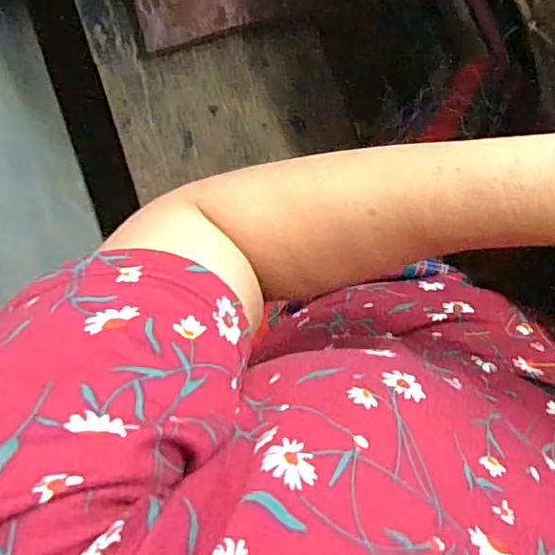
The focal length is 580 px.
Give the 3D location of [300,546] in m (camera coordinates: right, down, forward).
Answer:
(0.010, 0.077, 0.191)

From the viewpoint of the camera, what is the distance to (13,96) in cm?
67.0

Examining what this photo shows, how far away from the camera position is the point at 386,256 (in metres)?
0.281

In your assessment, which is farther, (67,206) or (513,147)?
(67,206)

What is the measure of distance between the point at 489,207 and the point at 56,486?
0.620ft

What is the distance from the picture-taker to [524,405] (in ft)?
1.052

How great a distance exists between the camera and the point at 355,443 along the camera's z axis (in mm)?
227

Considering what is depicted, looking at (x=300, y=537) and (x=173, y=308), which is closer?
(x=300, y=537)

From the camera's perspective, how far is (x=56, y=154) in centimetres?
72.4

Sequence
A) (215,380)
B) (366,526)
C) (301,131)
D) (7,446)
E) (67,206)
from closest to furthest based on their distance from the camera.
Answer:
(7,446), (366,526), (215,380), (301,131), (67,206)

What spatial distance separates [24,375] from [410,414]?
0.479 ft

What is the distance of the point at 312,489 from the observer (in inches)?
8.11

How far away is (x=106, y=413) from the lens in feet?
0.635

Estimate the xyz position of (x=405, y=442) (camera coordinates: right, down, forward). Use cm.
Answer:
(5.3, 6.3, 24.1)

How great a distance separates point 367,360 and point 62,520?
0.495 ft

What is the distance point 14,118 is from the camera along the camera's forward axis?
65.8 centimetres

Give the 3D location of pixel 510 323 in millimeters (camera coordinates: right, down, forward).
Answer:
(169, 31, 405)

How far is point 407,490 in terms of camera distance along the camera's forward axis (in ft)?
0.737

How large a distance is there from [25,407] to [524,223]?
0.198m

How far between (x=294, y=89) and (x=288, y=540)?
1.583ft

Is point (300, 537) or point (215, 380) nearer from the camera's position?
point (300, 537)

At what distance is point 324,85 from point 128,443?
47.1cm

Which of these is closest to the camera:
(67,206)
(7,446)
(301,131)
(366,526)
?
(7,446)
